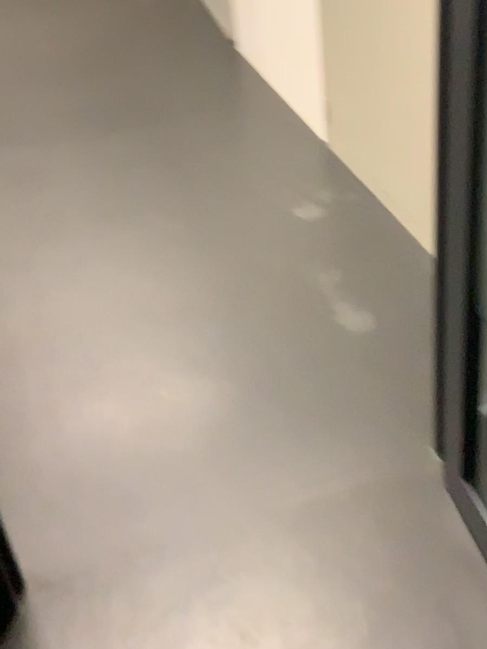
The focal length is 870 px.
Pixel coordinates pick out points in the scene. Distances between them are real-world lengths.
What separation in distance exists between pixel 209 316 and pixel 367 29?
1.09 metres

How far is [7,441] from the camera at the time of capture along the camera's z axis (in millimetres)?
2172

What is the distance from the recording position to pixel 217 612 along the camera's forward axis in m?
1.70

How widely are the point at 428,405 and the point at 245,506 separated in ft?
1.69

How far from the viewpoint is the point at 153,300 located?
8.56 feet

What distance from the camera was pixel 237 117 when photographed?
376 centimetres

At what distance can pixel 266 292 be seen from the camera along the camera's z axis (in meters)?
2.58

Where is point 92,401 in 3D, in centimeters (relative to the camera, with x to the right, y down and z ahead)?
(-38, 19, 225)

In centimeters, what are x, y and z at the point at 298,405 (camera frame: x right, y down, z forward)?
(14, 20, 215)

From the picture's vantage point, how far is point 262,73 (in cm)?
417

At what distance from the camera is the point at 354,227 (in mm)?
2838

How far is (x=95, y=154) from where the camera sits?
3572 mm

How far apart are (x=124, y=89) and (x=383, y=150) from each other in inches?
71.1

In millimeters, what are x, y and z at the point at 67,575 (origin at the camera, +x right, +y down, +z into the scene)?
(-352, 504, 1816)

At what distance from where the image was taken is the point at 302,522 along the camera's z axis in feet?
6.06

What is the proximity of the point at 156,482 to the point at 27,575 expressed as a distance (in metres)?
0.33
